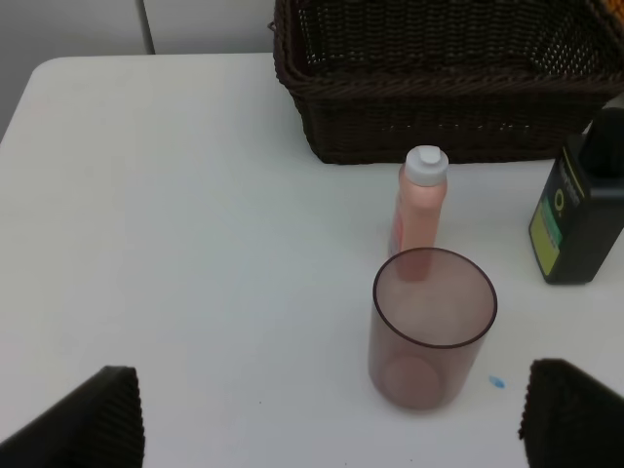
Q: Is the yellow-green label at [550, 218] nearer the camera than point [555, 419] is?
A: No.
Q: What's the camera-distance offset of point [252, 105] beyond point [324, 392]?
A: 20.3 centimetres.
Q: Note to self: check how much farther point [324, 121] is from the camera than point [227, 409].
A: 9.7 centimetres.
